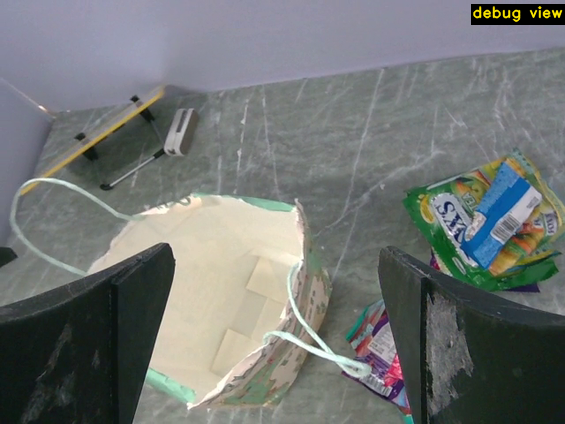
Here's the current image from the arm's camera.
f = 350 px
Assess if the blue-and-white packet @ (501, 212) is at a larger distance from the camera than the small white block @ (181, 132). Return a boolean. false
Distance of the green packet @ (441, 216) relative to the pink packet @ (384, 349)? 17.7 cm
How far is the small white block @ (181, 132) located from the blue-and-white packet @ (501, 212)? 56.3 cm
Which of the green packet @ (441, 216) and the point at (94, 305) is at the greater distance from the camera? the green packet @ (441, 216)
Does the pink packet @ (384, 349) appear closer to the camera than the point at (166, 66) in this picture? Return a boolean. true
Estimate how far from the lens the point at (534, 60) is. 59.8 cm
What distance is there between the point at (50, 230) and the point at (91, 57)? 36.2 cm
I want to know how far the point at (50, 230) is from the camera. 69.9 cm
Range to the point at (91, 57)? 69.8 cm
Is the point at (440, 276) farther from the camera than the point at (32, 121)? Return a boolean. false
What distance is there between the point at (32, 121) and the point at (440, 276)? 100.9 cm
